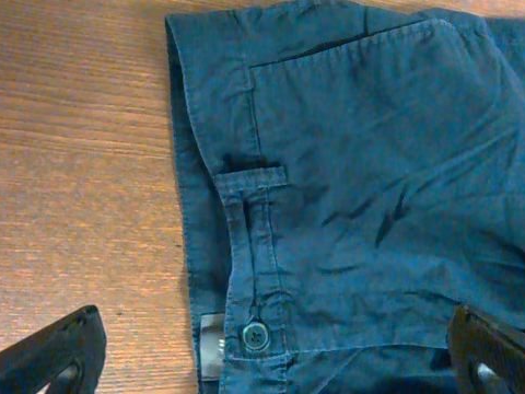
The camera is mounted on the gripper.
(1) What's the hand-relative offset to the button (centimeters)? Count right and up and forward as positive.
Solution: [-1.4, -9.1, 8.1]
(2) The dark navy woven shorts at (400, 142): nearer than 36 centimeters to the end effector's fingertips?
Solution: yes
